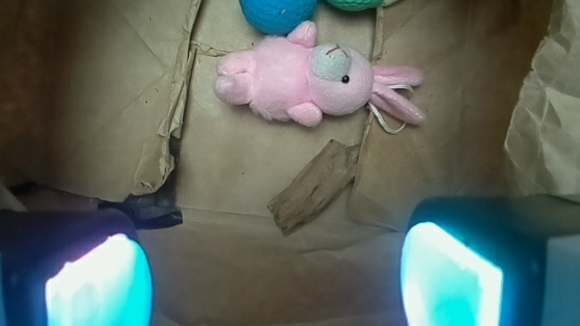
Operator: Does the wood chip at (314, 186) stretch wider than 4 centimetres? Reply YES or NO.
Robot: NO
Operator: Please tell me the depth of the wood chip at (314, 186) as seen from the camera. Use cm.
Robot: 18.6 centimetres, roughly.
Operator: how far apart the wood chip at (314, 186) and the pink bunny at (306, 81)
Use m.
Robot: Around 0.059 metres, point to point.
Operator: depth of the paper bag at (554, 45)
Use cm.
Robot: About 8.9 centimetres from the camera.
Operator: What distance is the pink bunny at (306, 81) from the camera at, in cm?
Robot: It's about 16.5 centimetres away.
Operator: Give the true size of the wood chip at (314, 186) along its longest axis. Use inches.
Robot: I'd guess 2.5 inches.
